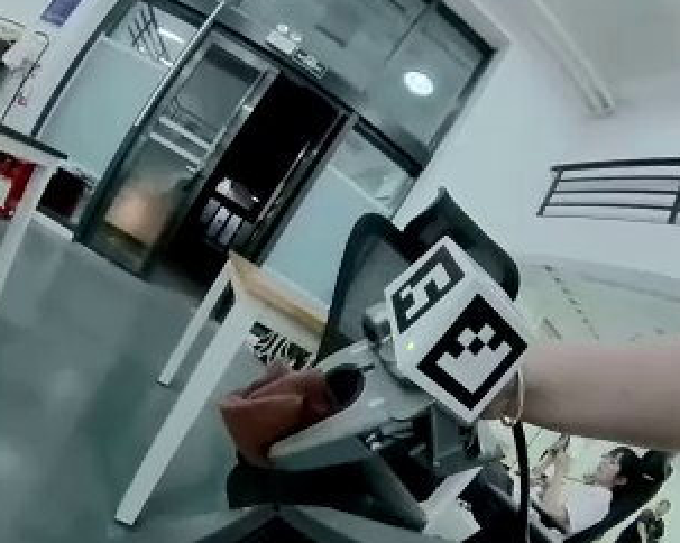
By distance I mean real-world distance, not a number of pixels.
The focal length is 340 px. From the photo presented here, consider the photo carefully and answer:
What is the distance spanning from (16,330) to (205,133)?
8.174ft

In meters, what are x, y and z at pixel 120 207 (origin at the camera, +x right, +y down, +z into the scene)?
(-1.999, -0.678, 2.795)

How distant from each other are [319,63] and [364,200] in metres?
1.414

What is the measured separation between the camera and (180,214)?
2.975 meters

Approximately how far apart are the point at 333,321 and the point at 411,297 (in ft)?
1.364

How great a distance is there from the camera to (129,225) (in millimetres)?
2837

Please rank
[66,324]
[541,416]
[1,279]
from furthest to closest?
1. [66,324]
2. [1,279]
3. [541,416]

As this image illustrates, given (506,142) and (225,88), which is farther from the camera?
(506,142)

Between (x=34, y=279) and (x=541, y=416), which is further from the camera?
(x=34, y=279)

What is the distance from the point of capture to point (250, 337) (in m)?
3.108

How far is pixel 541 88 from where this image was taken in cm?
381.8

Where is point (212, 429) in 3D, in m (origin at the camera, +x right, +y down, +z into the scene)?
(-0.568, 0.706, 1.340)

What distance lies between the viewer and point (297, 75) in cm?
318.1

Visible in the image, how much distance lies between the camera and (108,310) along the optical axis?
1812mm

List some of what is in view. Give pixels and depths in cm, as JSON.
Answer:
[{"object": "cloth", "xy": [265, 416], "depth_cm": 21.7}]

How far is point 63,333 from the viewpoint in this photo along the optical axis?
124.5 centimetres

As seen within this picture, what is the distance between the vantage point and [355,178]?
11.648 feet

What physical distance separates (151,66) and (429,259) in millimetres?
3644
